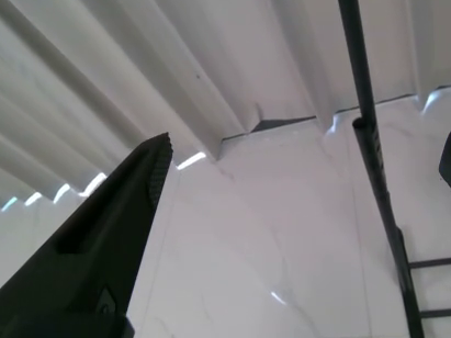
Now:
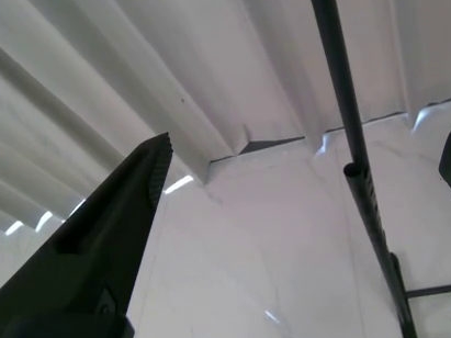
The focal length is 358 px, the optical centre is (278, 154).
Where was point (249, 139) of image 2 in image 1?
[261, 118]
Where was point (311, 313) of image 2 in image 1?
[316, 282]
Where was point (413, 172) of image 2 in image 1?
[420, 152]
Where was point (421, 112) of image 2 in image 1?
[431, 94]
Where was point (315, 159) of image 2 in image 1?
[325, 138]
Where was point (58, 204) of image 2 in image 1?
[76, 177]
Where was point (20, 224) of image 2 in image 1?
[39, 195]
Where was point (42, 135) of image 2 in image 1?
[63, 106]
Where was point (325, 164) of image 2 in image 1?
[334, 142]
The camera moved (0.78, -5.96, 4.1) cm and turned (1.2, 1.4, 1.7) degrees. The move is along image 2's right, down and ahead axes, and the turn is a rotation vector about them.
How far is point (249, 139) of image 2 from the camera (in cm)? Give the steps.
In image 1: (261, 118)
Lens distortion: small
With the camera's turn undone = (261, 118) rotated by (-1.2, -1.4, -1.7) degrees = (251, 126)
Disparity in y = 126 − 139 = -13 px
Pixels from centre = 126 − 154 = -28 px
Depth = (focal length × move down − pixels from centre × move ahead) / disparity = (358 × (-5.96) − (-28) × 4.1) / (-13) = (-2133.68 − (-114.8)) / (-13) = -2018.88 / (-13) = 155.3 cm
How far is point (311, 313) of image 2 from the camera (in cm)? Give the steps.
In image 1: (316, 282)
Lens distortion: small
With the camera's turn undone = (316, 282) rotated by (-1.2, -1.4, -1.7) degrees = (311, 289)
Disparity in y = 289 − 313 = -24 px
Pixels from centre = 289 − 154 = 135 px
Depth = (focal length × move down − pixels from centre × move ahead) / disparity = (358 × (-5.96) − 135 × 4.1) / (-24) = (-2133.68 − 553.5) / (-24) = -2687.18 / (-24) = 112.0 cm
